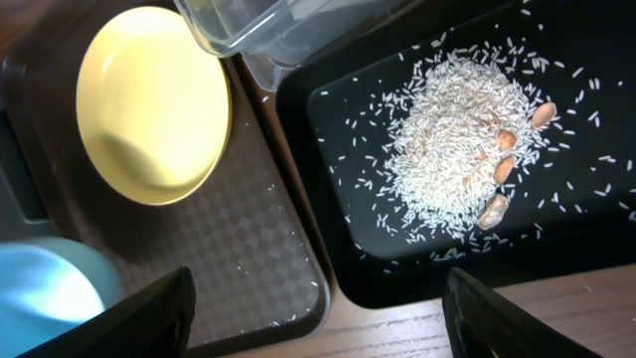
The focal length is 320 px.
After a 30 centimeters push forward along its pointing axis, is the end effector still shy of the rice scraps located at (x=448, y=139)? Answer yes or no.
No.
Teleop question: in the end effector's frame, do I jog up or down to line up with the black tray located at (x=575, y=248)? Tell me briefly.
Move the gripper down.
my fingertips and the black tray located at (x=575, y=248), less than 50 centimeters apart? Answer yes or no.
Yes.
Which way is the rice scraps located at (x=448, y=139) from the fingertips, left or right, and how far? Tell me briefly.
Probably 9.9 centimeters right.
